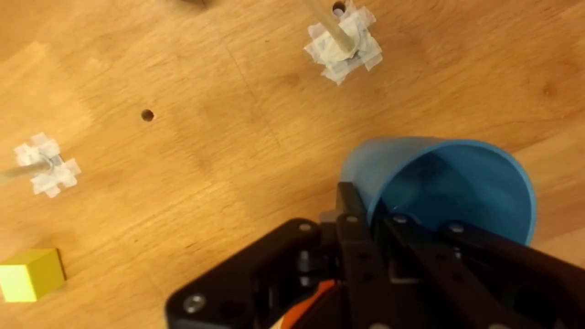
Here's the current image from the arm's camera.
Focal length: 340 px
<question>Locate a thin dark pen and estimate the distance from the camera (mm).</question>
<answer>This photo doesn't show any thin dark pen.</answer>
